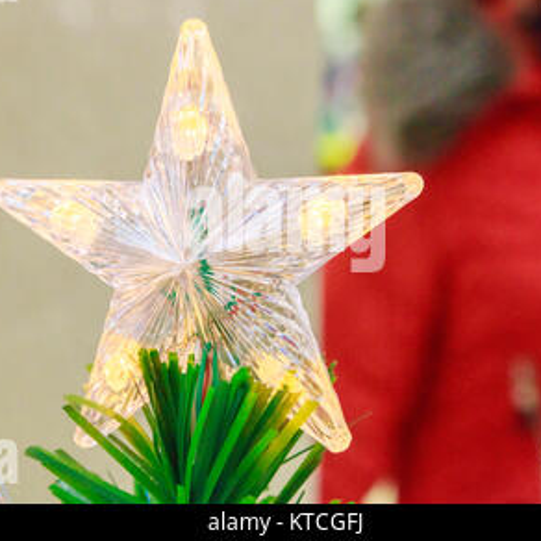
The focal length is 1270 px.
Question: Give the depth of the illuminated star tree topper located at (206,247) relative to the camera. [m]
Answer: 0.429 m

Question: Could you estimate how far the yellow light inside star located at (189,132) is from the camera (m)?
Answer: 0.438 m

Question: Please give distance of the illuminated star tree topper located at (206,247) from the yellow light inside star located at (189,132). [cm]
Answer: 4.1 cm

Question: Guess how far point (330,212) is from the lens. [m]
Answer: 0.435 m

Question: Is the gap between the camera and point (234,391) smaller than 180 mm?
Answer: No

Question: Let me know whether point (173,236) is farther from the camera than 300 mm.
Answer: Yes

